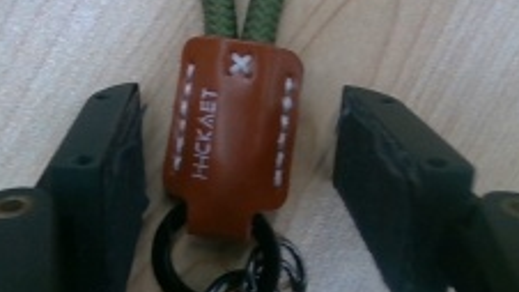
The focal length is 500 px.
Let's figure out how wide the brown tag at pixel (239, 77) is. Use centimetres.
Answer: Approximately 2.5 cm
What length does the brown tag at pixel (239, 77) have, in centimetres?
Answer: Approximately 4.0 cm
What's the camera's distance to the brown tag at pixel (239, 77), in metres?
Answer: Approximately 0.098 m
